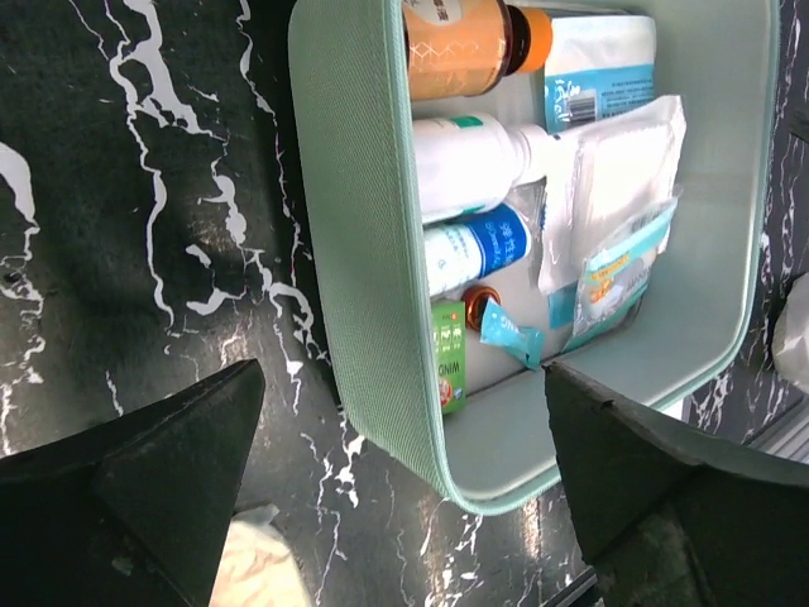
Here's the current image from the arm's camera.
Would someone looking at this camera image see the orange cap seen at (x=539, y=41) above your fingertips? Yes.
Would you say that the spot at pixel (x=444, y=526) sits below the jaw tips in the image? Yes.
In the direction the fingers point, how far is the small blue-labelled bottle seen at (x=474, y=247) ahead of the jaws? 0.090 m.
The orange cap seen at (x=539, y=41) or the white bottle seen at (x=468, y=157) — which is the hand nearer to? closer: the white bottle
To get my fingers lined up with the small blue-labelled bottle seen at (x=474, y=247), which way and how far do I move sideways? Maybe 0.033 m right.
